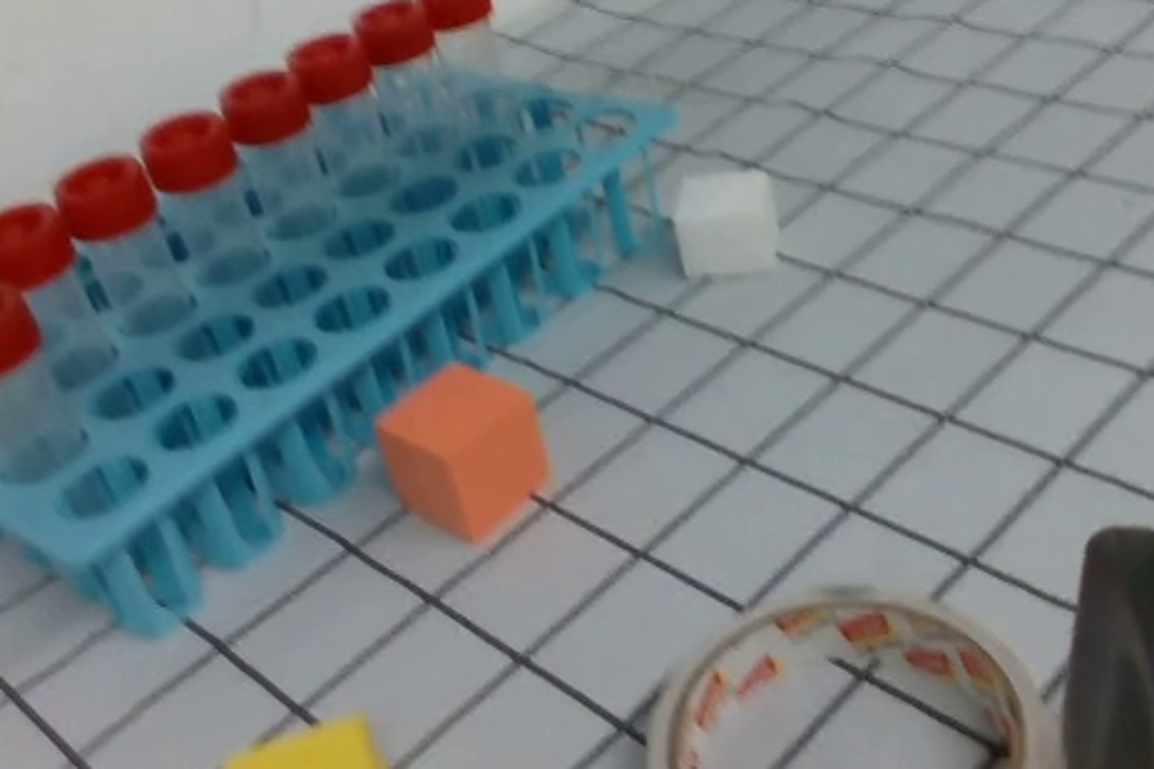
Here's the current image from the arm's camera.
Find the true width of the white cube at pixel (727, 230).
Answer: ~3.7 centimetres
